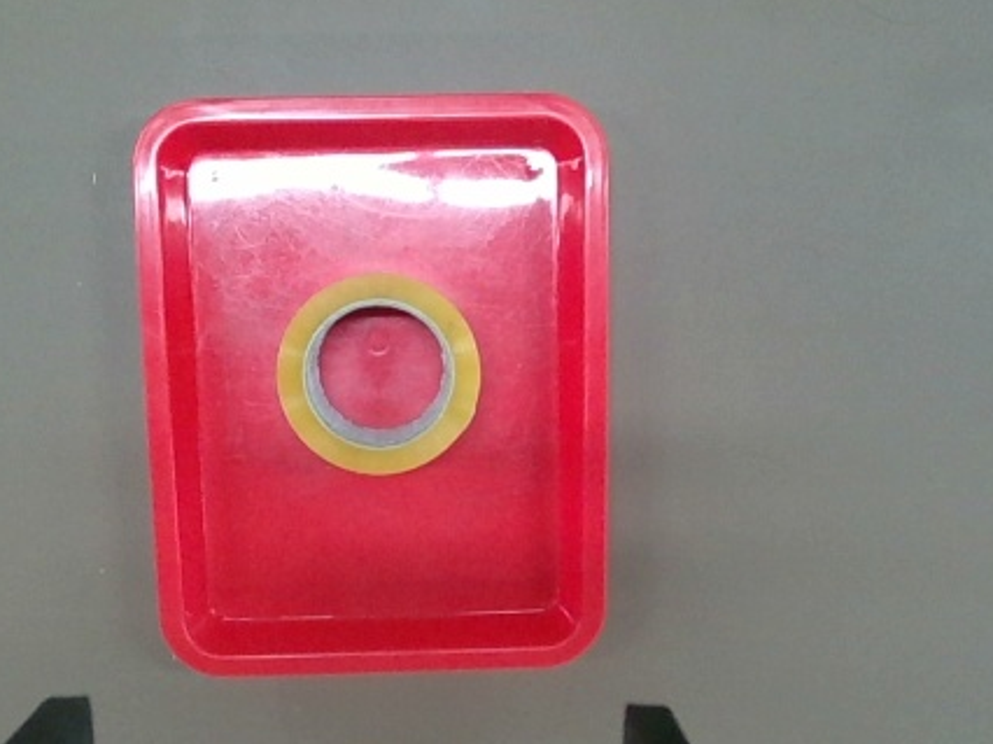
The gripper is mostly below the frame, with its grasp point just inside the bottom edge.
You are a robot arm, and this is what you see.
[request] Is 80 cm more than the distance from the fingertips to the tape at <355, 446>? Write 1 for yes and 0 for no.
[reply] 1
